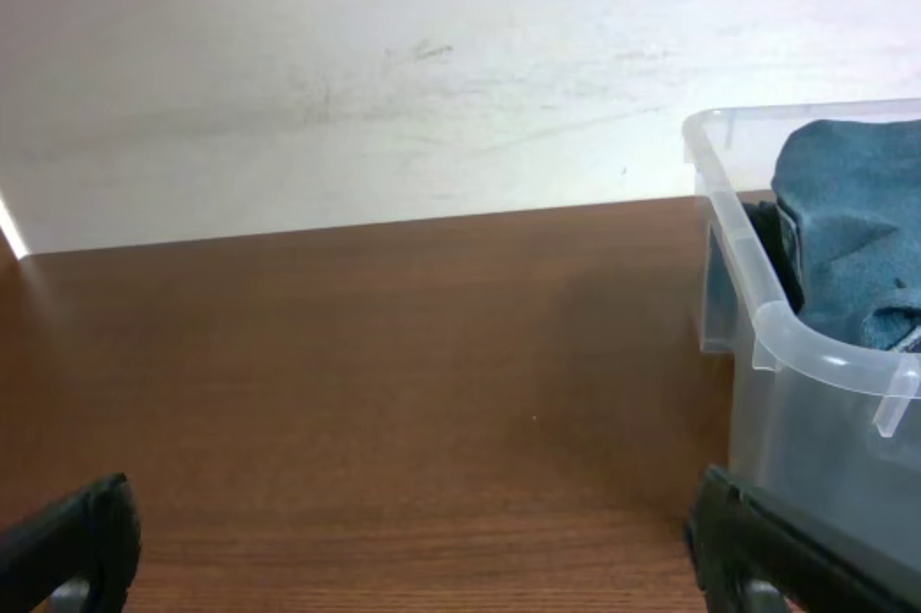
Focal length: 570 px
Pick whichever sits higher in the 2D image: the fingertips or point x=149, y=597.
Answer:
The fingertips
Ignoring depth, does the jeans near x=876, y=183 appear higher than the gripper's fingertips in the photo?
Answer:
Yes
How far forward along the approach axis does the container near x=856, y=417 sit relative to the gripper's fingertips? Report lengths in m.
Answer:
0.091 meters
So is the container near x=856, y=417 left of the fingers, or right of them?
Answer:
Right
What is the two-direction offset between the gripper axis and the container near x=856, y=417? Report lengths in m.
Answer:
Right 0.155 meters and down 0.053 meters
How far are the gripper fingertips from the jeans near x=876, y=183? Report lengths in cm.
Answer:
29.5 centimeters
